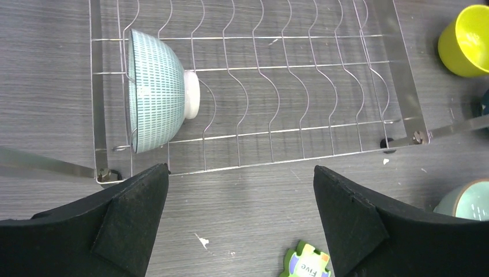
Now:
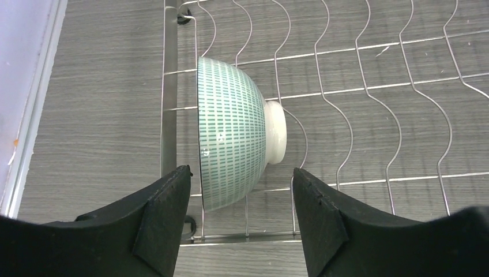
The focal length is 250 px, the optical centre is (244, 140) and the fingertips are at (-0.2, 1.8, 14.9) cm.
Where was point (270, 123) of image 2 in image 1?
[186, 88]
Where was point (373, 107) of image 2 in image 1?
[265, 82]
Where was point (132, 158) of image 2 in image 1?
[51, 119]
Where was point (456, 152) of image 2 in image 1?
[315, 117]
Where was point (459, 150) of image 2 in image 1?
[316, 115]
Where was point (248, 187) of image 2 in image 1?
[167, 141]
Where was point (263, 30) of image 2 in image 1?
[181, 11]
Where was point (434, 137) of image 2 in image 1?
[302, 106]
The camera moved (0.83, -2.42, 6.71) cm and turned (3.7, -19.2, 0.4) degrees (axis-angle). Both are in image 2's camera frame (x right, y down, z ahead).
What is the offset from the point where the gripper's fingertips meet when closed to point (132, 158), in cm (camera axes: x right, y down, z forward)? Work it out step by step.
In image 1: (51, 119)
Lens distortion: small, but there's too little parallax to triangulate reliably
Estimated depth ~ 28.9 cm
Right of the camera = (x - centre x) * depth / focal length = (132 - 244) * 28.9 / 250 = -12.9 cm
Down from the camera = (y - centre y) * depth / focal length = (158 - 140) * 28.9 / 250 = 2.1 cm
Offset = (right, down, depth) - fingertips = (-12.9, 2.1, 28.9) - (-0.2, 1.8, 14.9) = (-12.7, 0.3, 14.0) cm
If I closed now, would that point be between the fingertips? no
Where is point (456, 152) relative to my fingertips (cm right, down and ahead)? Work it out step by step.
In image 1: (315, 117)
Lens distortion: small, but there's too little parallax to triangulate reliably
Estimated depth ~ 23.7 cm
Right of the camera ~ 20.4 cm
Down from the camera ~ 1.2 cm
Offset = (right, down, depth) - fingertips = (20.4, 1.2, 23.7) - (-0.2, 1.8, 14.9) = (20.6, -0.6, 8.8) cm
If I closed now, would that point be between the fingertips? no
